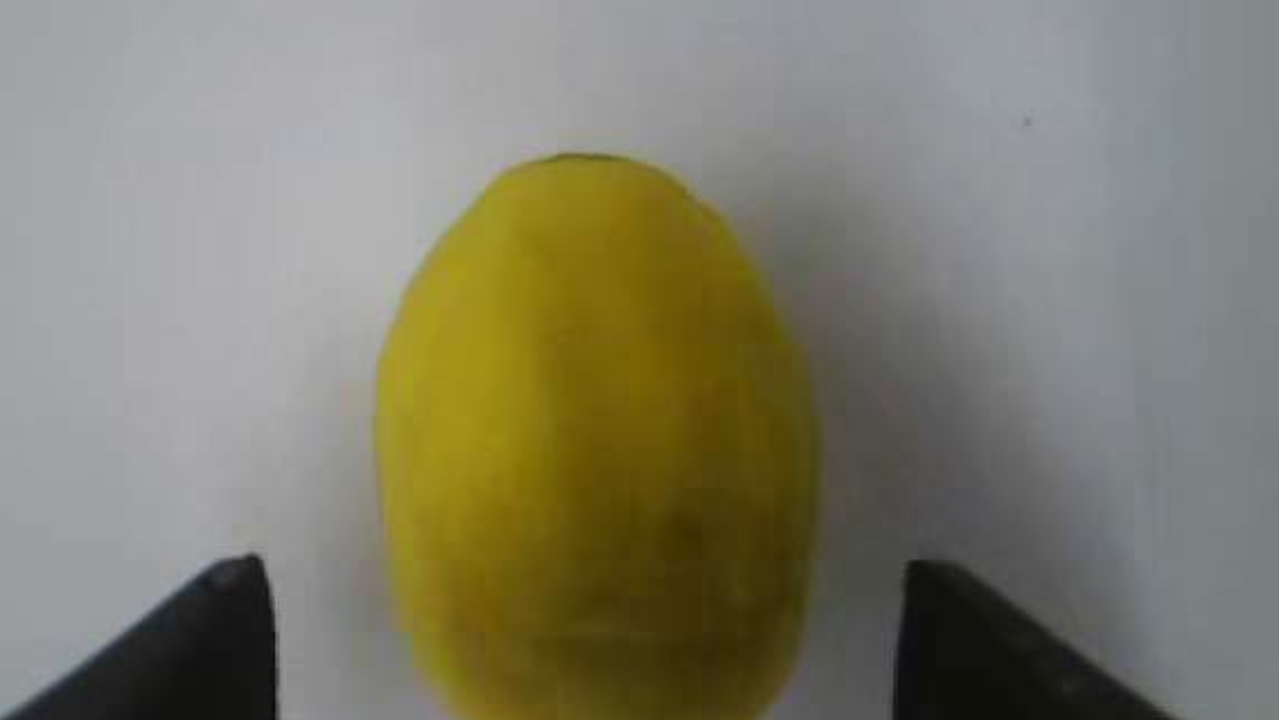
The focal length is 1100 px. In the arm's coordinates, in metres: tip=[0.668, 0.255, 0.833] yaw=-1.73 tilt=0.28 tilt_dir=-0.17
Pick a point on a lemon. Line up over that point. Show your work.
Lemon: pixel (598, 459)
Where the gripper would land: (580, 579)
Offset right in the picture ≈ 0.000 m
Offset up in the picture ≈ 0.023 m
Picture right, in the arm's axes = (cos(yaw), sin(yaw)) = (cos(-1.73), sin(-1.73)) = (-0.159, -0.987)
Picture up, in the arm's axes = (-sin(yaw), cos(yaw)) = (0.987, -0.159)
Move = offset right * picture right + offset up * picture up = 0.000 * (-0.159, -0.987) + 0.023 * (0.987, -0.159) = (0.023, -0.004) m
Goal = tip + move = (0.668, 0.255) + (0.023, -0.004) = (0.691, 0.251) m
Length of the move = sqrt(0.023^2 + (-0.004)^2) = 0.023 m
Lined up before the move (within 0.02 m)? 0.023 >= 0.02, so no
